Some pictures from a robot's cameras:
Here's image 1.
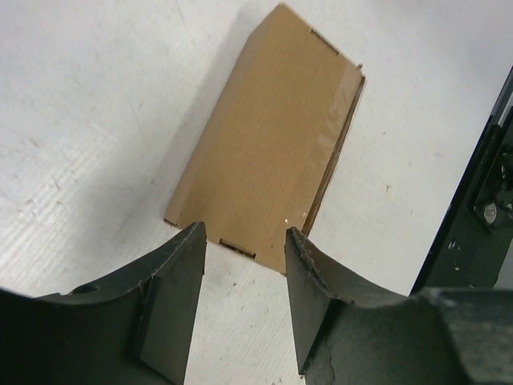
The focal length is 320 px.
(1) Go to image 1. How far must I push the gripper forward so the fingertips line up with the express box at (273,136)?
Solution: approximately 93 millimeters
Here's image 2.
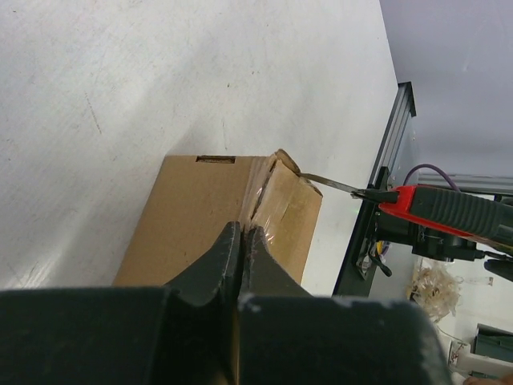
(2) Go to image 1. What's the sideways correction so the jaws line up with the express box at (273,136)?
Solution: right: 16 millimeters
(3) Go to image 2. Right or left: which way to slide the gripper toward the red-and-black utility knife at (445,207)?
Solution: right
